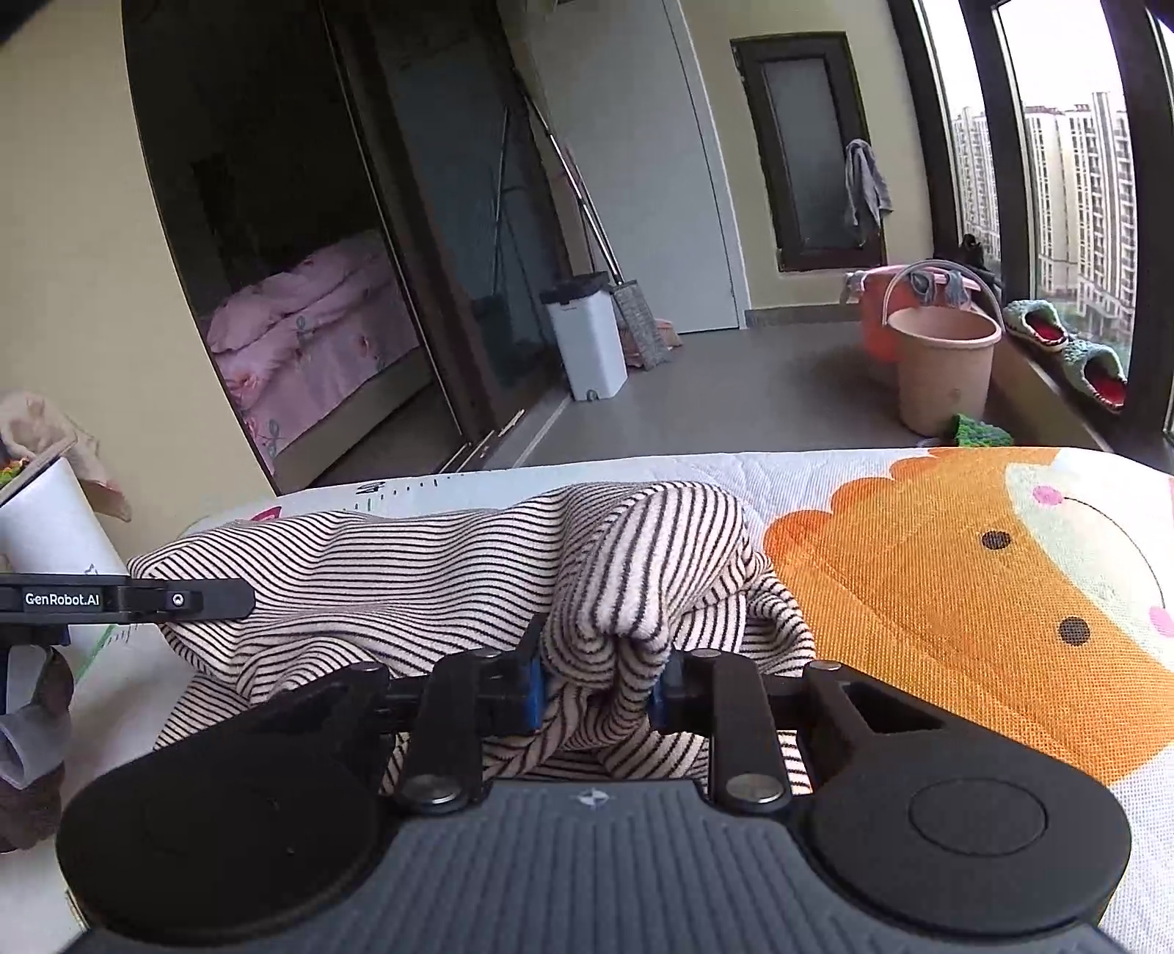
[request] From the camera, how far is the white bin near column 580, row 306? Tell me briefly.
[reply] The white bin near column 580, row 306 has a depth from the camera of 5 ft.
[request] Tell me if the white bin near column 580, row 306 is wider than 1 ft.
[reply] No.
